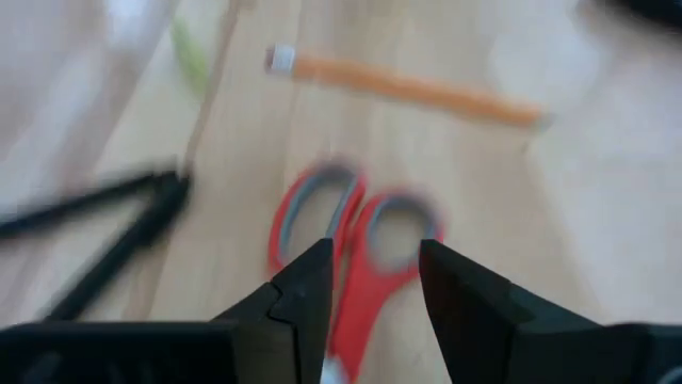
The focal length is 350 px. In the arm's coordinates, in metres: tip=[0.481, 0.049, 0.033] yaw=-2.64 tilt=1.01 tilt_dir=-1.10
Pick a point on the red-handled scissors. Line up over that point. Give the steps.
Red-handled scissors: at (373, 283)
Going straight down, the gripper lands at: (363, 298)
Error right in the image ≈ 0.005 m
Error up in the image ≈ 0.007 m
Image right, in the arm's axes = (cos(yaw), sin(yaw)) = (cos(-2.64), sin(-2.64)) = (-0.877, -0.481)
Image up, in the arm's axes = (-sin(yaw), cos(yaw)) = (0.481, -0.877)
Move = error right × image right + error up × image up = 0.005 × (-0.877, -0.481) + 0.007 × (0.481, -0.877) = (-0.001, -0.009) m
New position = tip + move = (0.481, 0.049) + (-0.001, -0.009) = (0.480, 0.040) m
Distance to move = √((-0.001)² + (-0.009)²) = 0.009 m
Lined up before moving (within 0.02 m)? 0.009 < 0.02, so yes
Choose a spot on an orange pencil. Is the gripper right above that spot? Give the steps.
Orange pencil: at (337, 73)
Going straight down, the gripper lands at: (363, 298)
Error right in the image ≈ -0.014 m
Error up in the image ≈ 0.148 m
Image right, in the arm's axes = (cos(yaw), sin(yaw)) = (cos(-2.64), sin(-2.64)) = (-0.877, -0.481)
Image up, in the arm's axes = (-sin(yaw), cos(yaw)) = (0.481, -0.877)
Move = error right × image right + error up × image up = -0.014 × (-0.877, -0.481) + 0.148 × (0.481, -0.877) = (0.083, -0.123) m
New position = tip + move = (0.481, 0.049) + (0.083, -0.123) = (0.564, -0.074) m
Distance to move = √(0.083² + (-0.123)²) = 0.148 m
Lined up (within 0.02 m)? 0.148 ≥ 0.02, so no
